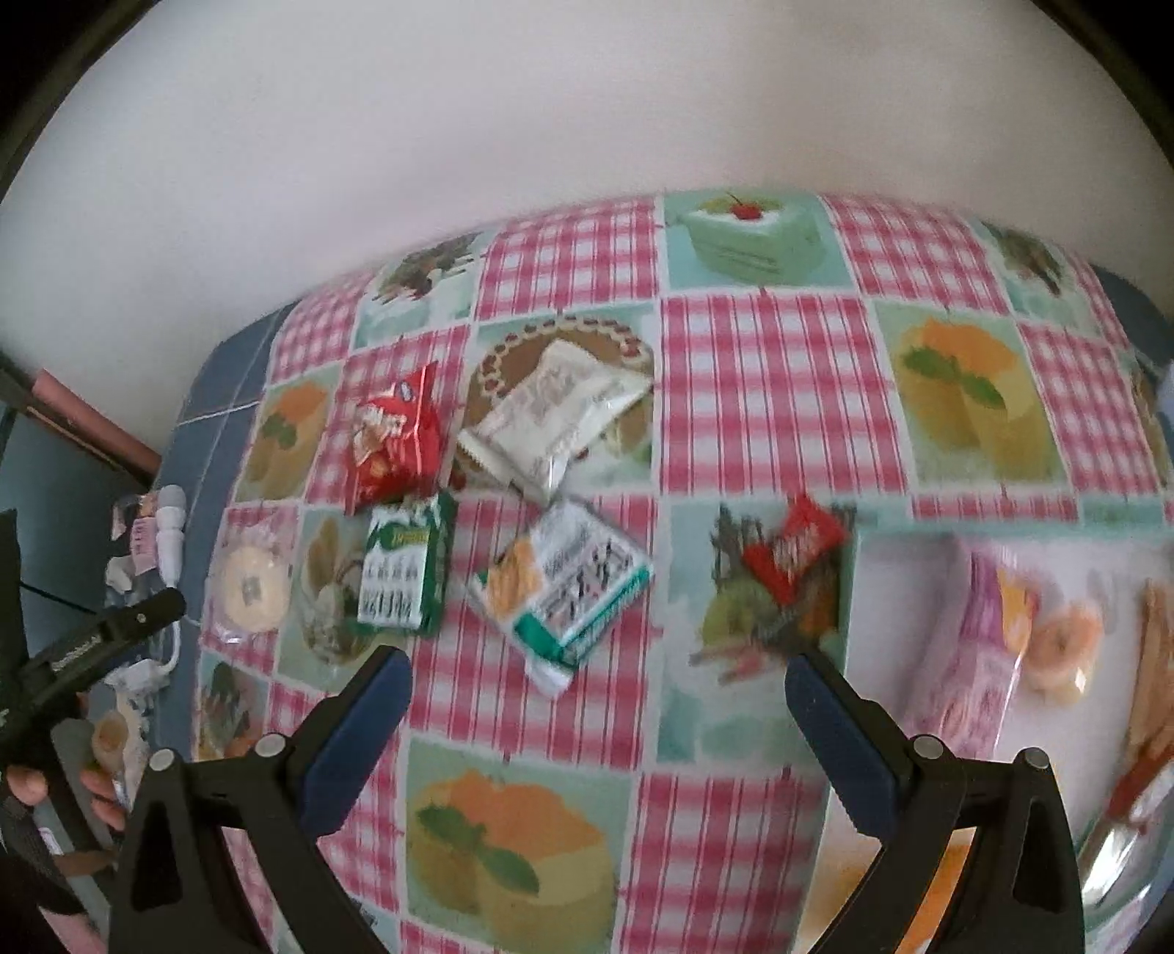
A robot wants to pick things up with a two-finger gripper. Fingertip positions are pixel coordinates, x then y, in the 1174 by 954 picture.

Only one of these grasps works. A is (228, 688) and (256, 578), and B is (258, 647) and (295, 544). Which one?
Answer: B

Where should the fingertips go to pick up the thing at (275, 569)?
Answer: [[262, 649], [285, 538]]

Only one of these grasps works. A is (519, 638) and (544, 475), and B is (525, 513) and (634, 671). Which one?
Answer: B

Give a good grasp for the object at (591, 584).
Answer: [[504, 658], [638, 521]]

